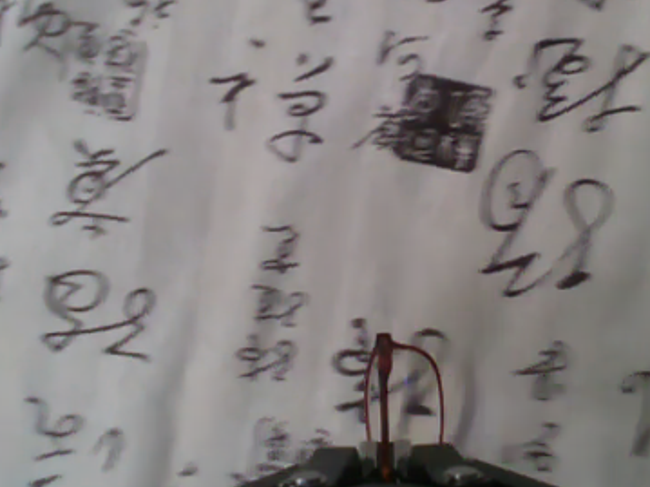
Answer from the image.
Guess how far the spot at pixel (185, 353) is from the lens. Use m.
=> approximately 0.300 m
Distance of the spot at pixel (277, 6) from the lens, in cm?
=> approximately 28.2 cm
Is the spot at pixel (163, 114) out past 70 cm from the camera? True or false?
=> false
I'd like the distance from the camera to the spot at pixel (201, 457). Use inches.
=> approximately 11.9 in
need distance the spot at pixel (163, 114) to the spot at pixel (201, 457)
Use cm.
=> approximately 12.3 cm
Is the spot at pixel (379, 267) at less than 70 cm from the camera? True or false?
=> true
